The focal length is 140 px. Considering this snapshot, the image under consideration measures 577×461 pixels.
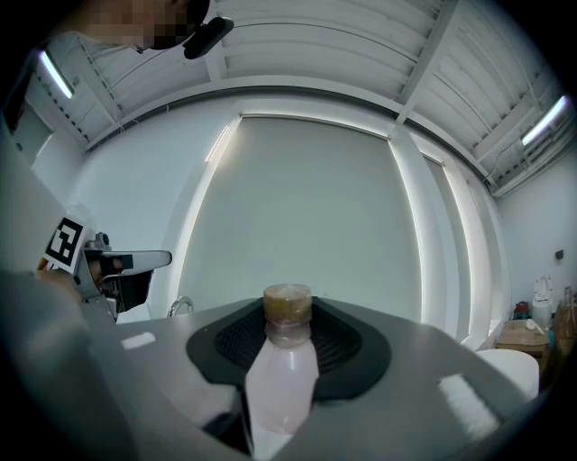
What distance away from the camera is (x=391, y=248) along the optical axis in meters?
0.762

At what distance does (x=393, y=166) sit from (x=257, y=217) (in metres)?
1.305

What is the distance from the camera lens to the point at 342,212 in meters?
0.813

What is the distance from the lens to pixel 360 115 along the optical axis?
39.49 inches

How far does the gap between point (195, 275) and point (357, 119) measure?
5.985 ft

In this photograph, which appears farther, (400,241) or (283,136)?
(283,136)

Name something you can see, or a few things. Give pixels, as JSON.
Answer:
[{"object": "brownish cap", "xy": [288, 304]}]

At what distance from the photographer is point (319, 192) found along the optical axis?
850 mm

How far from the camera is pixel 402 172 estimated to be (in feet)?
3.284

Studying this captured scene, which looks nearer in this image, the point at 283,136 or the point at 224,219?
the point at 224,219

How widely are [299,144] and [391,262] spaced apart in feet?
3.580

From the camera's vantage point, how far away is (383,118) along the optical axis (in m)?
0.996

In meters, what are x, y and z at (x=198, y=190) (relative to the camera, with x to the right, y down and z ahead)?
(-0.561, -0.249, 0.734)

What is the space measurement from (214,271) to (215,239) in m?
0.174

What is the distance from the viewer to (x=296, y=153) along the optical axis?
3.128 ft

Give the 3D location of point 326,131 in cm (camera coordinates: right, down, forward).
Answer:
(34.6, -92.4, 108.8)

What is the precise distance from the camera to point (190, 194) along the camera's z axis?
2.215ft
